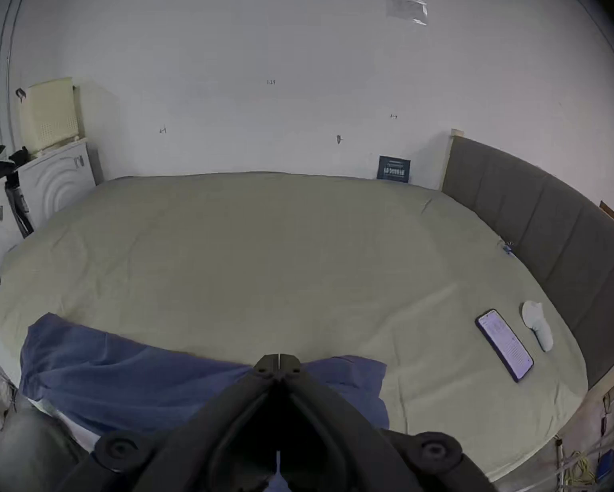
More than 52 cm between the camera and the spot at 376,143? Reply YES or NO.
YES
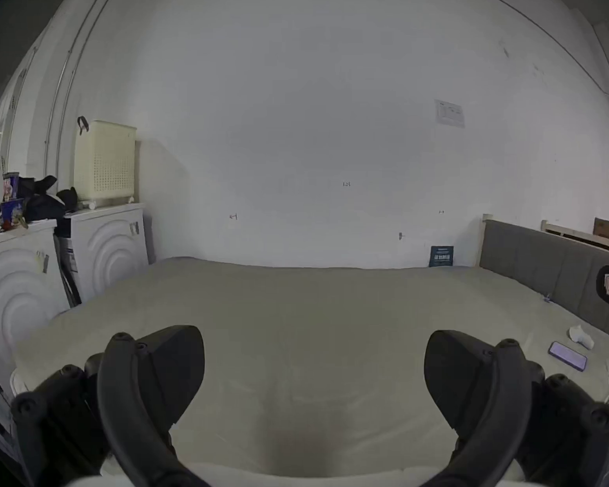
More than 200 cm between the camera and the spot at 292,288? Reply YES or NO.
NO
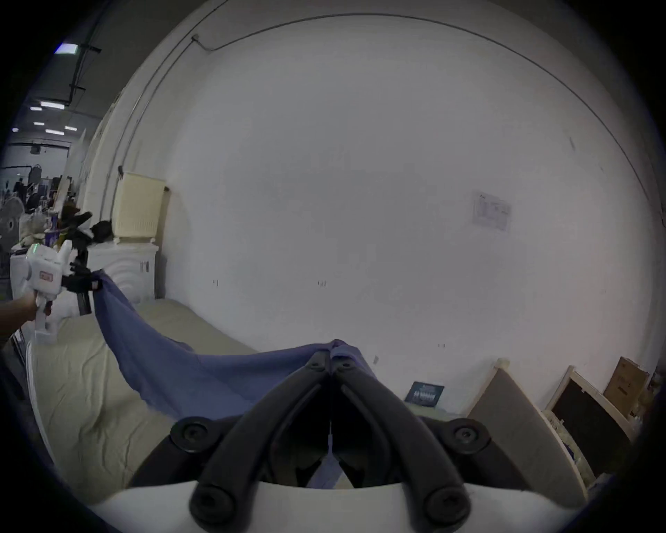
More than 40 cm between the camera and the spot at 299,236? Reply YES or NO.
YES
